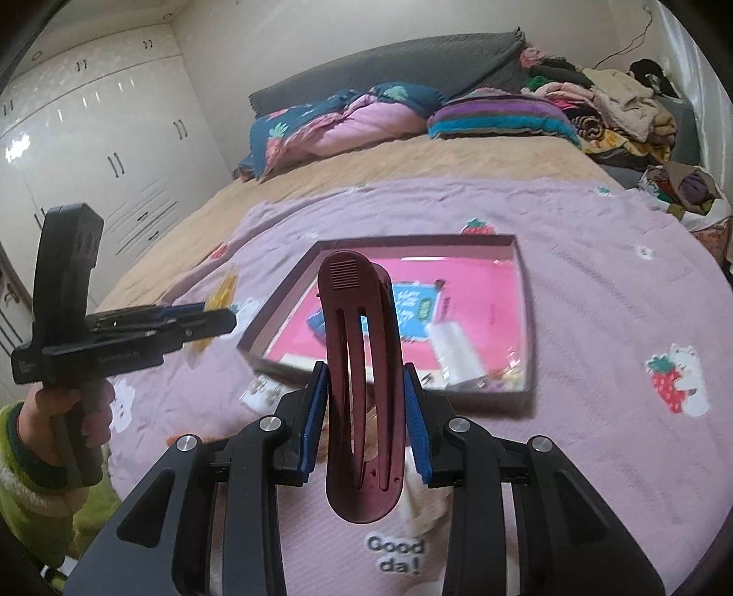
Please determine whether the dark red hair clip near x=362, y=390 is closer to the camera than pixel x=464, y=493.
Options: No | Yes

No

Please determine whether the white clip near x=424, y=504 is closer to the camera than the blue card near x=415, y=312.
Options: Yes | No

Yes

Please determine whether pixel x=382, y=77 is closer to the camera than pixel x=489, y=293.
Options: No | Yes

No

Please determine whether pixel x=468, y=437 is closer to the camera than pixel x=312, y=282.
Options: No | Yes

Yes

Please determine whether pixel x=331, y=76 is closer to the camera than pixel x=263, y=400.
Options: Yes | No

No

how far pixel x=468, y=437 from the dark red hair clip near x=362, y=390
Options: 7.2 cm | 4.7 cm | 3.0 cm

4.7 cm

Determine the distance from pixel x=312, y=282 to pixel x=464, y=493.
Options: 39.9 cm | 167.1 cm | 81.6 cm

39.9 cm

